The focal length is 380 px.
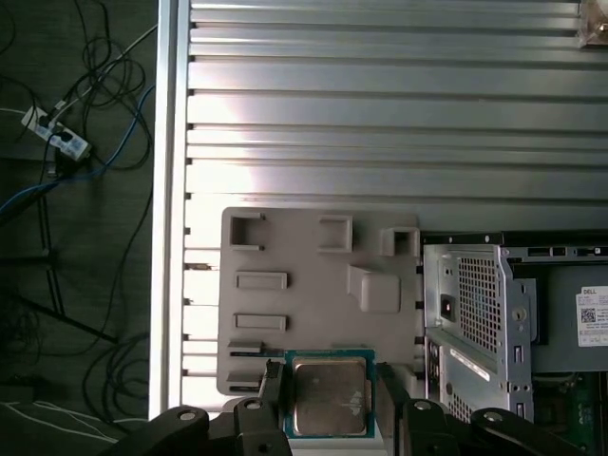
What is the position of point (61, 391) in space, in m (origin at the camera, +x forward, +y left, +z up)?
(1.263, 0.826, -0.539)

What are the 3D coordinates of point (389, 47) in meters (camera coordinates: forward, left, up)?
(0.433, -0.100, 0.215)

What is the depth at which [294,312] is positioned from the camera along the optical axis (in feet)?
1.367

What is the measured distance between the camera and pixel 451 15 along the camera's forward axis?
435mm

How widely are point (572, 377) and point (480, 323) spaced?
183 millimetres

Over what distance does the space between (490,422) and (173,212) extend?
1.273ft

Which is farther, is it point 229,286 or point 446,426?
point 229,286

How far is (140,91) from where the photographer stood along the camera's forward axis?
1288 mm

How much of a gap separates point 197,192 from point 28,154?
1128mm

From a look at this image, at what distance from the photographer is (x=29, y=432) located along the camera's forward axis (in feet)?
4.147

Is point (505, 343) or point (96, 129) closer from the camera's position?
point (505, 343)

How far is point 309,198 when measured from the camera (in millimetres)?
428

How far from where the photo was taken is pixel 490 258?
297mm

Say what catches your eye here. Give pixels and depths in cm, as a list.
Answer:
- ribbed desk [379, 115]: 43.1 cm
- grey tray [314, 253]: 41.9 cm
- cpu [328, 408]: 15.2 cm

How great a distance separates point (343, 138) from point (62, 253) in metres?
1.216

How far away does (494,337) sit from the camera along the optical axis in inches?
11.43

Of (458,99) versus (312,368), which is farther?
(458,99)

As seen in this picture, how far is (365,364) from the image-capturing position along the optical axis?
0.154 m
